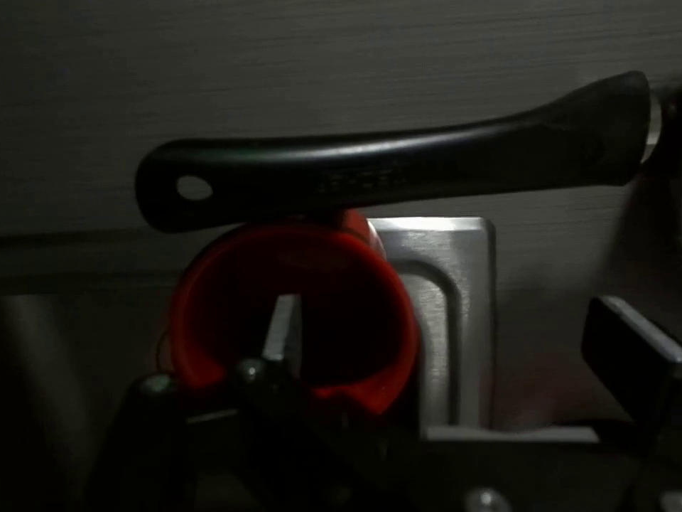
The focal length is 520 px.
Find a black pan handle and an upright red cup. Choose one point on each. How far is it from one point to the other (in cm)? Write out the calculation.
Black pan handle: at (385, 168), depth ≈ 17.0 cm
Upright red cup: at (331, 305), depth ≈ 21.5 cm
Offset across the image ≈ 5.2 cm
Depth offset = 21.5 - 17.0 = 4.5 cm
Total distance = √(offset across the image² + depth offset²) = √(5.2² + 4.5²) = 6.9 cm
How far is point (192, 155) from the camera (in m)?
0.164
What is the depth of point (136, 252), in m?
0.272
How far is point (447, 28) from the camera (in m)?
0.226
